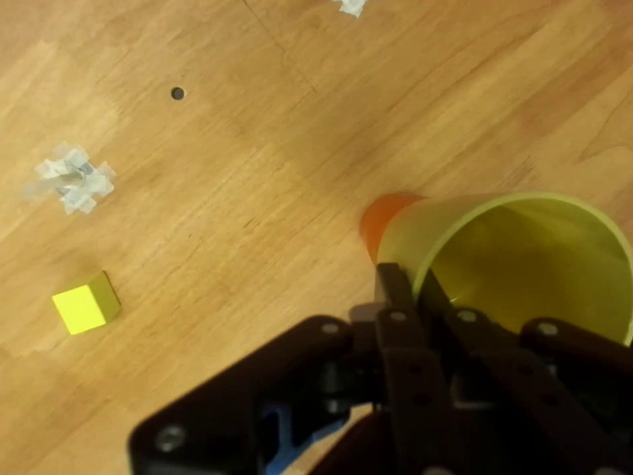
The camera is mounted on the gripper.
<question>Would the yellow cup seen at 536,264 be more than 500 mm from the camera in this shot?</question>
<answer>no</answer>
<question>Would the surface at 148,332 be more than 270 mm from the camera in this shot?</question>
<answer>yes</answer>
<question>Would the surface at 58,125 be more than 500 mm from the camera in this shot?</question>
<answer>no</answer>
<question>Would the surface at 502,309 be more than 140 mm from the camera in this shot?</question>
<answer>yes</answer>
